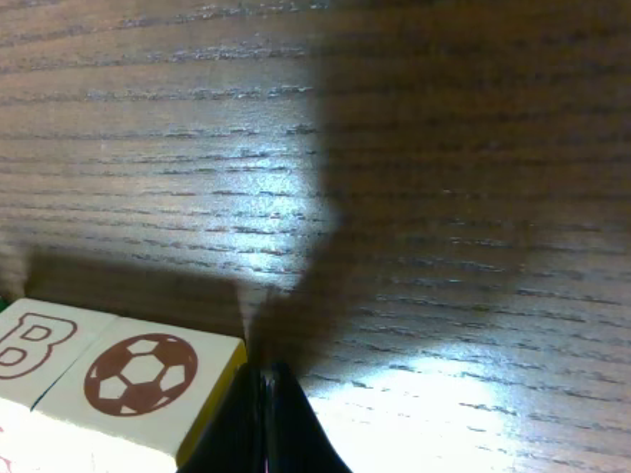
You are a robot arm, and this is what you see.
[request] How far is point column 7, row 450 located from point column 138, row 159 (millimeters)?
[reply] approx. 65 mm
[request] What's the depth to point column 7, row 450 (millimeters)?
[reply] approx. 87 mm
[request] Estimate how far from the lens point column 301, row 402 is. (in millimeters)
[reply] approx. 74 mm
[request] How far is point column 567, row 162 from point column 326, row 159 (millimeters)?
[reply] approx. 32 mm
